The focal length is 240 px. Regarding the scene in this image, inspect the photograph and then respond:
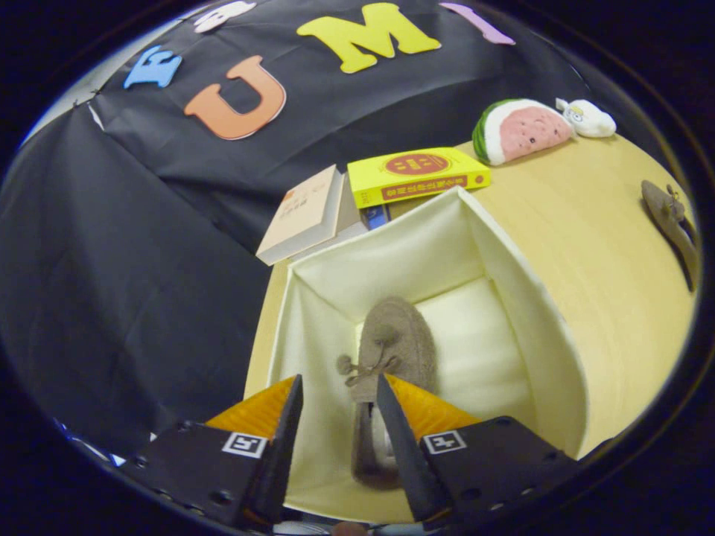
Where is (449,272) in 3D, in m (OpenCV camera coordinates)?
(0.108, 0.005, 0.267)

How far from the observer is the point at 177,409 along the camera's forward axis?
518mm

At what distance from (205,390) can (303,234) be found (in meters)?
0.796

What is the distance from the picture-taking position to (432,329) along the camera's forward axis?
0.285m

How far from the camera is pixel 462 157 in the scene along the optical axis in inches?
17.12

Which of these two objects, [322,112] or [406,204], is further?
[322,112]

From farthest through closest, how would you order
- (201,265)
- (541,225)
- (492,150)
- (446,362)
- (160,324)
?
1. (201,265)
2. (160,324)
3. (492,150)
4. (541,225)
5. (446,362)

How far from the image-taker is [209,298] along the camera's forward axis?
0.761 meters

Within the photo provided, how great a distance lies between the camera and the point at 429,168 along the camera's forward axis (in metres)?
0.410

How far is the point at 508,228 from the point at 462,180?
14.1 cm

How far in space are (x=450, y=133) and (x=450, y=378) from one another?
76.9 centimetres

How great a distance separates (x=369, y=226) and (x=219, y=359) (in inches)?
30.97

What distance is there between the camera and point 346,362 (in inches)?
10.43

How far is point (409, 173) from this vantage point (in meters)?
0.407

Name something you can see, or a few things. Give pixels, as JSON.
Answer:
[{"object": "open storage box", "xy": [532, 313]}, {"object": "table", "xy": [607, 245]}]

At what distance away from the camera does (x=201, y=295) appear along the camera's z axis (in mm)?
735

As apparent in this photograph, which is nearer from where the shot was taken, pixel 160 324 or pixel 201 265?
pixel 160 324

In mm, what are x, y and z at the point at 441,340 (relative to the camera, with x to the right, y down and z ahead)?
(103, 101, 269)
